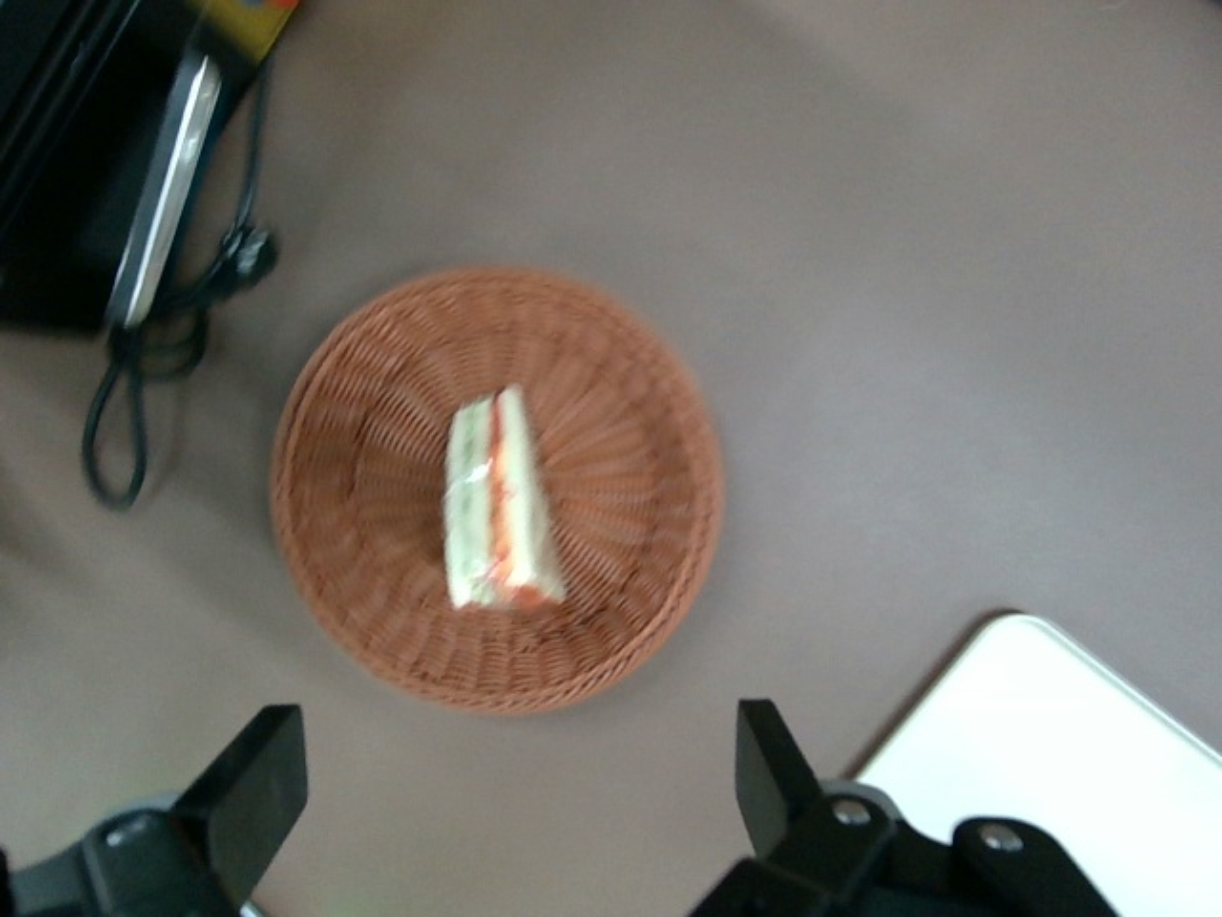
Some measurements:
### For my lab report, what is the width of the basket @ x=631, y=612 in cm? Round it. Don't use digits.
Twenty-nine centimetres.

